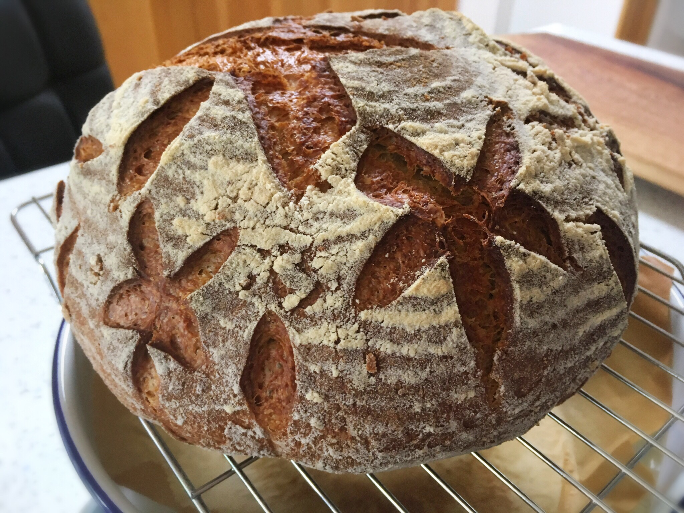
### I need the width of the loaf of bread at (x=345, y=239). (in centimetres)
Approx. 22.0 centimeters.

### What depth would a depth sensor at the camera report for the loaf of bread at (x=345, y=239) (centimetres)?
Approx. 27.2 centimeters.

